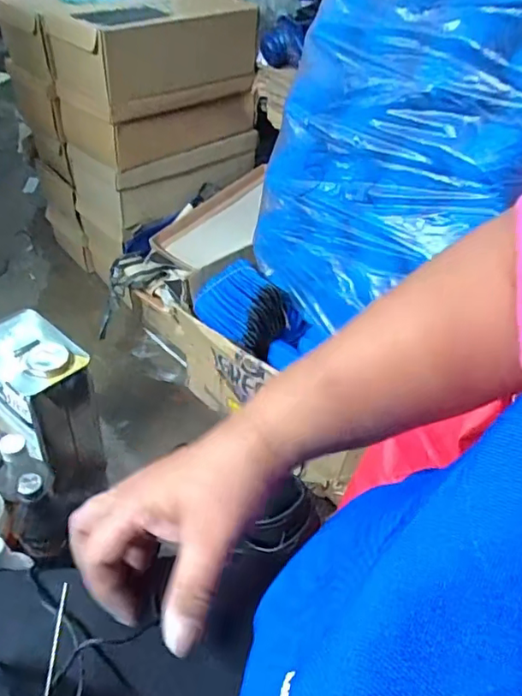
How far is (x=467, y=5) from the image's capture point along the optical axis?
587 mm

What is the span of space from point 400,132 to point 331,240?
15.5 cm

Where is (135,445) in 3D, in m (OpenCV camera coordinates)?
(-0.211, 0.164, 0.924)

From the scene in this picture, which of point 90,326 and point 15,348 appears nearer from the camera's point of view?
point 15,348

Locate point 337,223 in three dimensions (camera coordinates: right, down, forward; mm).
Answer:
(99, -160, 759)

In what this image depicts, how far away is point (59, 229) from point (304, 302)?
699mm

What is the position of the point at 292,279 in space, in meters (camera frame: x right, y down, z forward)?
(0.045, -0.098, 0.837)

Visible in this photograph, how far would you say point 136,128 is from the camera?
3.142 feet

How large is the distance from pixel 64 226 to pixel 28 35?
37.1 centimetres

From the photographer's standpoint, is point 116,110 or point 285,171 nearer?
point 285,171

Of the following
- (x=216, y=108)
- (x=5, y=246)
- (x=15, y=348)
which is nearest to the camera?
(x=15, y=348)

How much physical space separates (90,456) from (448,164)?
64.7 cm

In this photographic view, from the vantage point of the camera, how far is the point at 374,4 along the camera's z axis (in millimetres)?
658

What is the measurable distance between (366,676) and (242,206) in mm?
995

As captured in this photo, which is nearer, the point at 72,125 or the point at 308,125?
the point at 308,125

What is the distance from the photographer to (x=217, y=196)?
3.595 feet

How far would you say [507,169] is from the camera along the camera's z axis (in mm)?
616

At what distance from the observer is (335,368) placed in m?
0.317

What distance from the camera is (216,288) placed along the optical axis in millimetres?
867

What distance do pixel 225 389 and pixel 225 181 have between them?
448mm

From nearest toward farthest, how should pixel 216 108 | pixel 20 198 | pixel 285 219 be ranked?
pixel 285 219, pixel 216 108, pixel 20 198

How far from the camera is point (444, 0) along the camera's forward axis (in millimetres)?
596

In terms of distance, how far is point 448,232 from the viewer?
0.655 m
